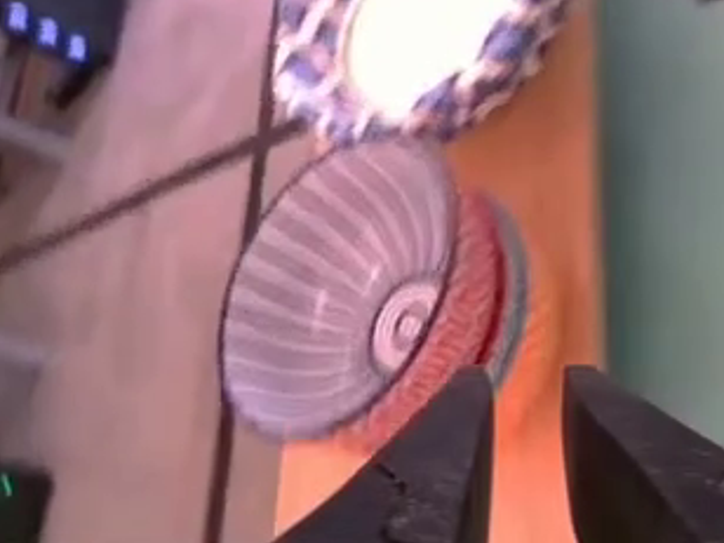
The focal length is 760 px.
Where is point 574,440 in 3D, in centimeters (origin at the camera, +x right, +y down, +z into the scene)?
(2.6, 2.1, 9.2)

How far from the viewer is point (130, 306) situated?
8.267 feet

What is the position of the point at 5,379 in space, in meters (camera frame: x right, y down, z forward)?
(-1.292, 0.396, 2.955)

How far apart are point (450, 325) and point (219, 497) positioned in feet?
5.91

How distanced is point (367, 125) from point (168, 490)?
1.92 m

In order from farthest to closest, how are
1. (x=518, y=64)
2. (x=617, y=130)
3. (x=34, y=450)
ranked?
(x=34, y=450) > (x=617, y=130) > (x=518, y=64)

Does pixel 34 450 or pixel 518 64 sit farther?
pixel 34 450

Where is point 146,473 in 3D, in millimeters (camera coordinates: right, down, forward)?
(-584, 557, 2181)

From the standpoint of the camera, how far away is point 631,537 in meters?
0.07

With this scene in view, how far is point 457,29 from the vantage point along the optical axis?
38.8 cm

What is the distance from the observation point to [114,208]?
280.5 centimetres

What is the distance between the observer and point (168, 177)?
8.508 ft

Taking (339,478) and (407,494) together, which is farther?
(339,478)

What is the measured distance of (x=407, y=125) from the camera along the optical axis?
1.116ft

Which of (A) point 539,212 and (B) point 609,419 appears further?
(A) point 539,212

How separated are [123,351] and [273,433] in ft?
7.62

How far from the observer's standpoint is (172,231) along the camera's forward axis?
247.9cm

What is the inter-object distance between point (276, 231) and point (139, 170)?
100.78 inches

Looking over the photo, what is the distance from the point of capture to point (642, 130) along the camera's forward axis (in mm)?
382

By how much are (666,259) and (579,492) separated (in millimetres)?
290

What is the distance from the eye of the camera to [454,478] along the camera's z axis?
2.77 inches

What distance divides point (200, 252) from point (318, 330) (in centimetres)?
204.2

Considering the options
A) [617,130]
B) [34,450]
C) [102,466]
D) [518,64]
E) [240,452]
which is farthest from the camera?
[34,450]
